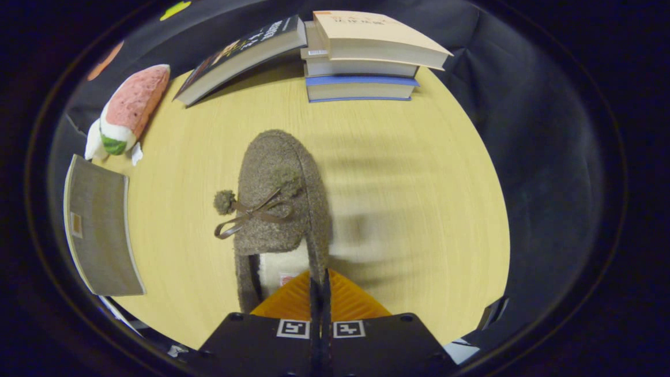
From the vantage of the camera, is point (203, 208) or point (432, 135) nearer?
point (203, 208)

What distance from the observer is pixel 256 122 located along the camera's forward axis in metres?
0.24

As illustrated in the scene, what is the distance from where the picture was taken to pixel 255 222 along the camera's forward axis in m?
0.15

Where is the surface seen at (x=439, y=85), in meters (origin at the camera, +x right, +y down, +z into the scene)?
(0.225, -0.253, 0.289)

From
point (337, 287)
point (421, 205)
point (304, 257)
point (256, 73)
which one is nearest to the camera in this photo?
point (337, 287)

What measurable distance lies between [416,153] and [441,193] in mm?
67

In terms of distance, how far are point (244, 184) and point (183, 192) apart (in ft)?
0.42

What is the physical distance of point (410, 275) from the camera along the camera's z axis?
0.17m

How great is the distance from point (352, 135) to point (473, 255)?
239 mm

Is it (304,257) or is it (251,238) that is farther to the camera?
(304,257)

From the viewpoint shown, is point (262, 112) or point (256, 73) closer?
point (262, 112)

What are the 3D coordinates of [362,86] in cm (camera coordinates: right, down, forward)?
(4.2, -16.7, 22.7)

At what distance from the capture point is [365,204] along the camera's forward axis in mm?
196

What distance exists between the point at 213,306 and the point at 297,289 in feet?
0.53

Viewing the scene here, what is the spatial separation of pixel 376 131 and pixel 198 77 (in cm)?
31.5

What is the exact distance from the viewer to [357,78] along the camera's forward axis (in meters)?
0.21

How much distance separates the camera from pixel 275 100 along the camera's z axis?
25.2 centimetres

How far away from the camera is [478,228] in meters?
0.18

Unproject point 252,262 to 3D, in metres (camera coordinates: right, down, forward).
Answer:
(-0.085, 0.089, 0.166)

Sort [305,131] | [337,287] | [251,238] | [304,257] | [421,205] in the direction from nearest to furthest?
[337,287]
[251,238]
[304,257]
[421,205]
[305,131]

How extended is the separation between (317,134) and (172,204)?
241mm

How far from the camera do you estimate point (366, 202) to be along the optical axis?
19.7 centimetres

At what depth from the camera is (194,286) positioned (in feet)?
0.51
